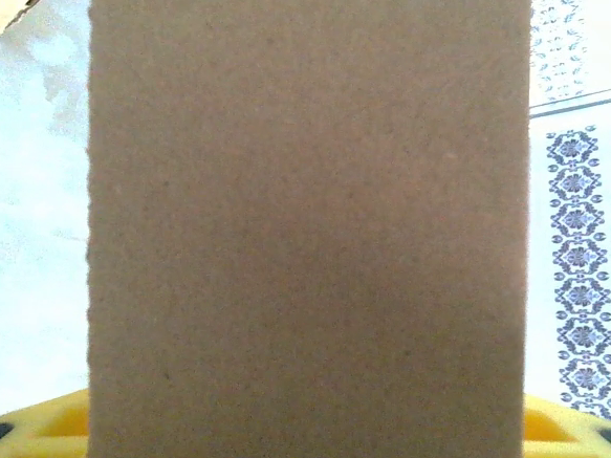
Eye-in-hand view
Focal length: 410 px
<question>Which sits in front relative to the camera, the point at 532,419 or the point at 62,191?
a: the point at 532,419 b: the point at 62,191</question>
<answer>a</answer>
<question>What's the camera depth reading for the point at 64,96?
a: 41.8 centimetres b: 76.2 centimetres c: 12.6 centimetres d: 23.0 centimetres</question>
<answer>d</answer>
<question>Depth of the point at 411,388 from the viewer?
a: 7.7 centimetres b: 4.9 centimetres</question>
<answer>b</answer>
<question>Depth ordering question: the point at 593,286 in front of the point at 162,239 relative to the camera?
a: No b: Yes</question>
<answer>a</answer>
